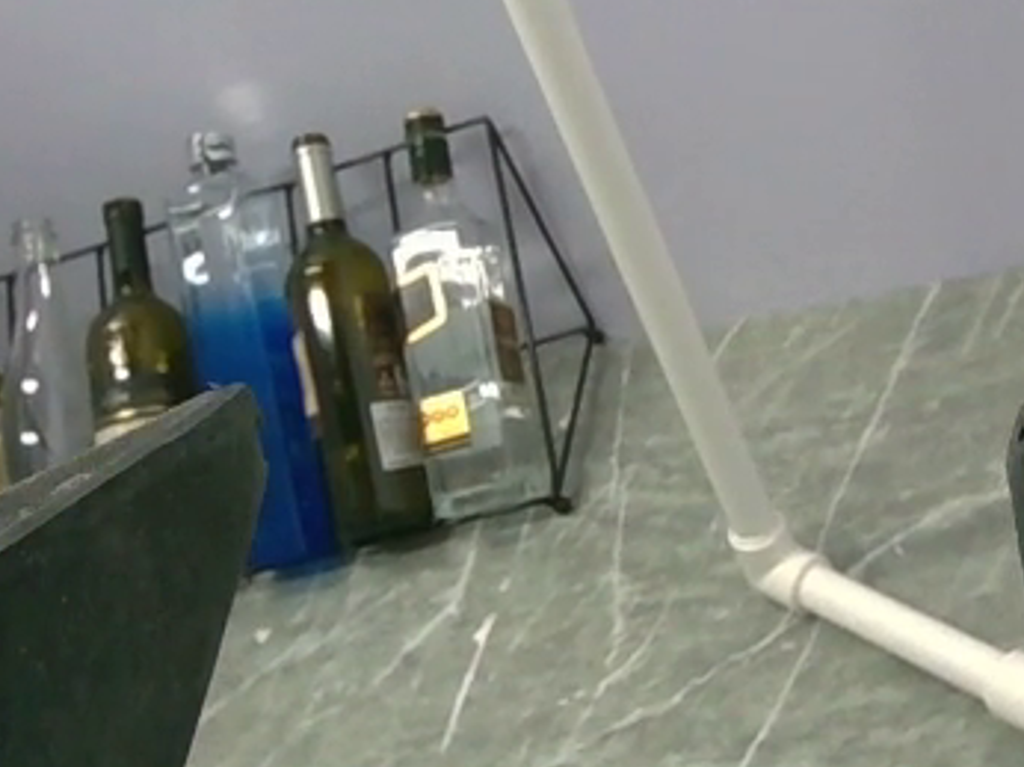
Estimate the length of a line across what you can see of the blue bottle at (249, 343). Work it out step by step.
True span ≈ 32.6 cm
Edges: (210, 134), (292, 571)
Span in pixels = sqrt((292 - 210)^2 + (571 - 134)^2) = 445 px
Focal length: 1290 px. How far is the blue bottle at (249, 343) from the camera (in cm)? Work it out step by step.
Distance = focal length * true span / span in pixels = 1290 * 32.6 / 445 = 94.5 cm
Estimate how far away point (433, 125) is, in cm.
90.6
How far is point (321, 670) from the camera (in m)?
0.81
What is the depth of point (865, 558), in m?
0.73
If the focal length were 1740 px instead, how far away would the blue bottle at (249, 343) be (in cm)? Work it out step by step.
Distance = focal length * true span / span in pixels = 1740 * 32.6 / 445 = 127.5 cm
